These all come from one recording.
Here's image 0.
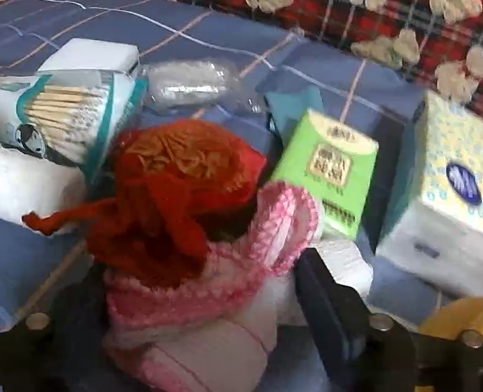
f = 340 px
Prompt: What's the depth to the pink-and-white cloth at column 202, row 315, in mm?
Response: Approximately 96 mm.

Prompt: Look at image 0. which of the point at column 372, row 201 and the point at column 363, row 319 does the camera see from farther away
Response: The point at column 372, row 201.

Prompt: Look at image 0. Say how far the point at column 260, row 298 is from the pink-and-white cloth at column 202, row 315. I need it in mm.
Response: Approximately 20 mm.

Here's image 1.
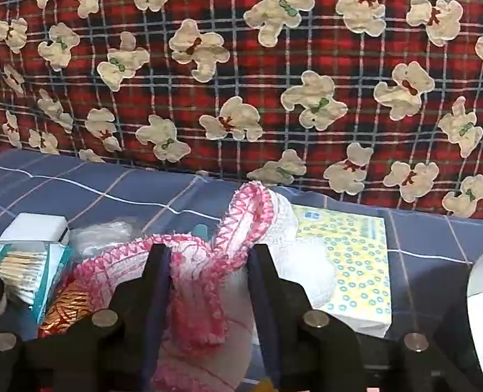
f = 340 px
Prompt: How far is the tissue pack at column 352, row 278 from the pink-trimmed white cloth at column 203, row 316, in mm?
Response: Approximately 139 mm.

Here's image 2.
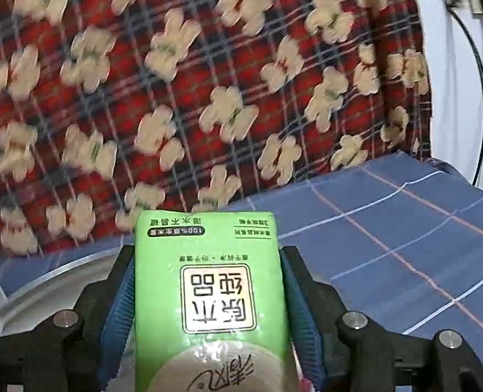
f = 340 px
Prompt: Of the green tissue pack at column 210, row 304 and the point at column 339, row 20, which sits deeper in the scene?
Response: The point at column 339, row 20.

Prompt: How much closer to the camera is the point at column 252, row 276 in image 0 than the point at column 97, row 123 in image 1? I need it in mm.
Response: 343 mm.

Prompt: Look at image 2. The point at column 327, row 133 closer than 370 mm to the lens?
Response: Nope.

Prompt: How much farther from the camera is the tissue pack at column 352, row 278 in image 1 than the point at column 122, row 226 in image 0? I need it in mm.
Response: 120 mm.

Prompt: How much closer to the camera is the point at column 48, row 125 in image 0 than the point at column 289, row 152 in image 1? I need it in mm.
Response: 268 mm.

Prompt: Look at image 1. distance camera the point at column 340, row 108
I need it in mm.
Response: Approximately 374 mm.

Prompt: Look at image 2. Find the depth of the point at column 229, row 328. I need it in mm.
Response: Approximately 93 mm.

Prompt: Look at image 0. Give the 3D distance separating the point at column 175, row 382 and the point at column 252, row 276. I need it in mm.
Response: Approximately 41 mm.

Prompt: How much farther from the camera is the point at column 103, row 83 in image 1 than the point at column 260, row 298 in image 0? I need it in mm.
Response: 297 mm.

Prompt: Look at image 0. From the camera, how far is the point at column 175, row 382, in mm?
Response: Approximately 90 mm.

